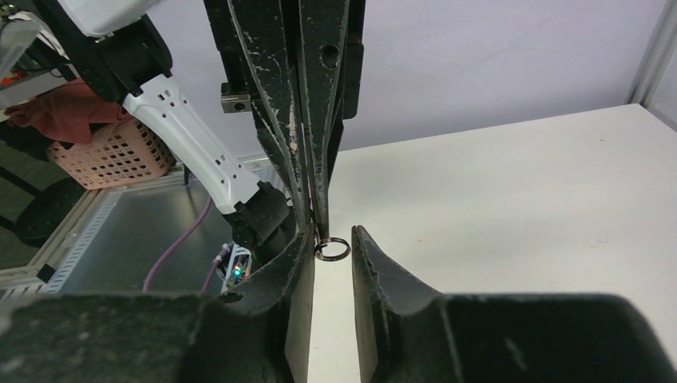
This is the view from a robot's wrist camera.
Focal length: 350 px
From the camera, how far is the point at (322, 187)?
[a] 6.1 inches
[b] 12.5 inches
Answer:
a
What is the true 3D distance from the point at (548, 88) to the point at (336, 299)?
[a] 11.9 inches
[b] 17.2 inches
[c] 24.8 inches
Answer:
c
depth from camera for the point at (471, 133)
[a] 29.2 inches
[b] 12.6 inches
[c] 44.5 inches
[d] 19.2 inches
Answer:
a
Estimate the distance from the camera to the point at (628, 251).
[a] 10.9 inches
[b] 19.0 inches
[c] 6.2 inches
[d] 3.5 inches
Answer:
b
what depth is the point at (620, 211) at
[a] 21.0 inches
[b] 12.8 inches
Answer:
a
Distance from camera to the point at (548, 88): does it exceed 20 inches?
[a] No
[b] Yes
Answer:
b
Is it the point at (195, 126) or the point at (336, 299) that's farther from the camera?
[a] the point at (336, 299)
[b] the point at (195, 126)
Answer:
a
